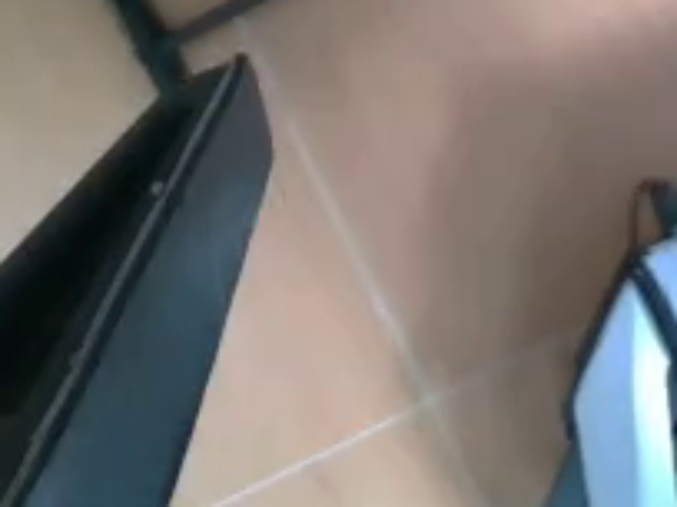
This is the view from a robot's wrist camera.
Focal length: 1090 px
What depth would a depth sensor at the camera report for the point at (323, 432)? 1.27 m
Q: distance between the point at (668, 217) and the point at (290, 54)? 0.48 m
Does the point at (668, 217) or the point at (336, 432) sit farther from the camera? the point at (336, 432)
How much distance separates the camera from the point at (486, 293)? 1.20 m
